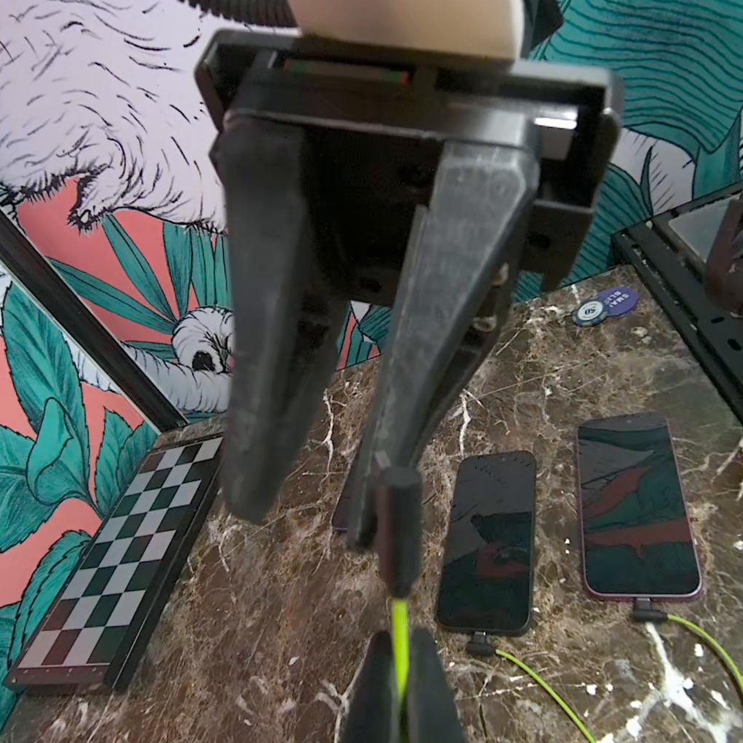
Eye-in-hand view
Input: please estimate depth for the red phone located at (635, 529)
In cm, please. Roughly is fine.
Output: It's about 35cm away.
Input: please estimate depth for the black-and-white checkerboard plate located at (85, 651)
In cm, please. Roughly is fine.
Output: It's about 46cm away.
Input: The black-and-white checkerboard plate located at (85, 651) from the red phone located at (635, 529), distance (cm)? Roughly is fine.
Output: My estimate is 50cm.
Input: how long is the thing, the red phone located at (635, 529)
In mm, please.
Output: I'd guess 144mm.
